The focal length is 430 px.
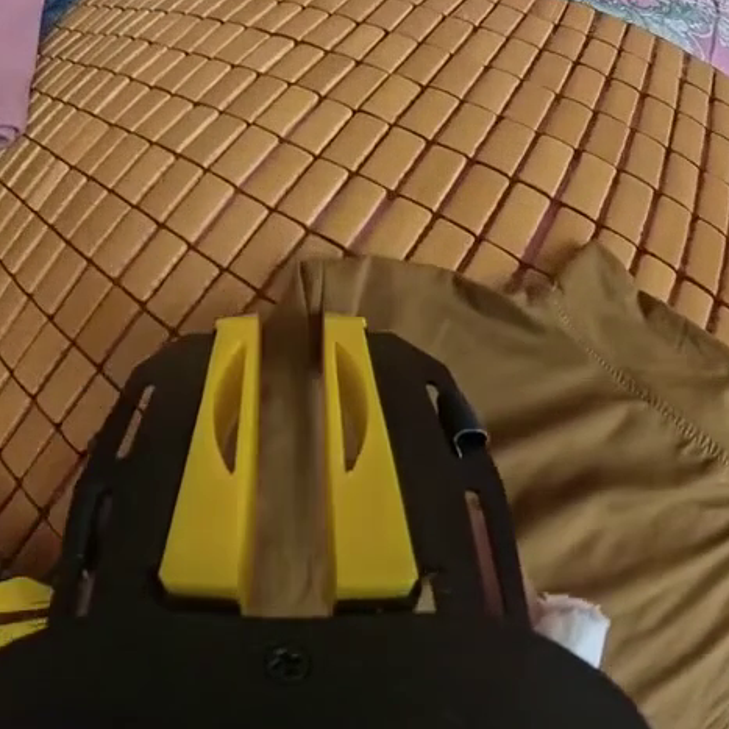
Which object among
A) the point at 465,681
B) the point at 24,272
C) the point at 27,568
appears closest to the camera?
the point at 465,681

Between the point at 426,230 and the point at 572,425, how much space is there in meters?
0.12

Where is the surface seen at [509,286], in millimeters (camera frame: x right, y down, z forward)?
(72, -37, 209)

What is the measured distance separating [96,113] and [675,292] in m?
0.40

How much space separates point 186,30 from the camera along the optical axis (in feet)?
0.89

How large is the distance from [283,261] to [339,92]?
0.412 feet

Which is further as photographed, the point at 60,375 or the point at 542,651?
the point at 60,375

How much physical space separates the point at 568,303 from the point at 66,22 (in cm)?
53.5

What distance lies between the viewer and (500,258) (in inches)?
8.40

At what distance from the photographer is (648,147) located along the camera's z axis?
8.81 inches

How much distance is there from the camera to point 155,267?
220mm

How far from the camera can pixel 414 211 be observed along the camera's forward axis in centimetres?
22.1

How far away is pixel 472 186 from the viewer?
0.22m

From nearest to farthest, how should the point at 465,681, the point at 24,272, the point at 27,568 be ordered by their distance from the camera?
the point at 465,681
the point at 27,568
the point at 24,272

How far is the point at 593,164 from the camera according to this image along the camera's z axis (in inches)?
8.78

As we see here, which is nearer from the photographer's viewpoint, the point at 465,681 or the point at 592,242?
the point at 465,681

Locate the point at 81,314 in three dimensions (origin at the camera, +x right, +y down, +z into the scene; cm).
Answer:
(-16.1, -2.6, 21.5)

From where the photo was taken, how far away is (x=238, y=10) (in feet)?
0.91

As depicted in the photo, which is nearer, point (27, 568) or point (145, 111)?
point (27, 568)

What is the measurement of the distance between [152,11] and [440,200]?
0.34 meters

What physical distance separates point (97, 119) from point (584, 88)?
1.148 feet

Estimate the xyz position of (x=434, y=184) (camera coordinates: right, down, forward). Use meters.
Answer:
(0.040, -0.096, 0.225)

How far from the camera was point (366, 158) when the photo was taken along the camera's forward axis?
9.11 inches
